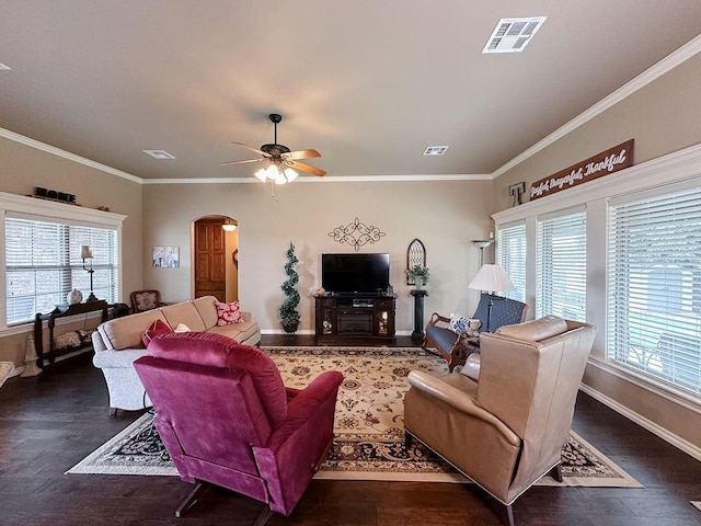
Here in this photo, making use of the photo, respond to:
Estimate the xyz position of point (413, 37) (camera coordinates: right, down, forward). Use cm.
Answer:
(45, -160, 207)

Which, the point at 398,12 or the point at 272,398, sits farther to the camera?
the point at 398,12

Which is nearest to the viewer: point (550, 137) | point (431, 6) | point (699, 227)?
point (431, 6)

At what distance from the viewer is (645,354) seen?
2.59 meters

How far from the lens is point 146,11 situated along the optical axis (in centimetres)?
183

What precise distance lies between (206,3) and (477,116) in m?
2.71

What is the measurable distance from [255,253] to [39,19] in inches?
161

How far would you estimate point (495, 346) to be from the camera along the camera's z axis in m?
1.59

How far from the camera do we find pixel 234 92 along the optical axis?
2713 millimetres

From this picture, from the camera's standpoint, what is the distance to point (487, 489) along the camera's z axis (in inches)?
66.7

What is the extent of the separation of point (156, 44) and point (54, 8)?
1.74ft

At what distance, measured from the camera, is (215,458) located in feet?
5.33

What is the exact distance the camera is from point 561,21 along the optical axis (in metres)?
1.92

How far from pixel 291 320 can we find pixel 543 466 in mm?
4304

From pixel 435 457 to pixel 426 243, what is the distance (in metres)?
3.96

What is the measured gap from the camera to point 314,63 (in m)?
2.32

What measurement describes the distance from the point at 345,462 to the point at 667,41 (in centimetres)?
388

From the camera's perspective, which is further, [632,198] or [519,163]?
[519,163]

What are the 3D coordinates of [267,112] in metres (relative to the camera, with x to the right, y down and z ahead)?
(-0.88, -1.61, 3.10)

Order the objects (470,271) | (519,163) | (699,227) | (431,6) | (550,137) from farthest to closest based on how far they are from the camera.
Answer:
1. (470,271)
2. (519,163)
3. (550,137)
4. (699,227)
5. (431,6)

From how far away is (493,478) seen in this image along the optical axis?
1650 millimetres

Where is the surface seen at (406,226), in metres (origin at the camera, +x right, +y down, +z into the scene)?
(1.09, -0.71, 5.61)

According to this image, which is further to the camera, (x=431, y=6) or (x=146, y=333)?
(x=146, y=333)
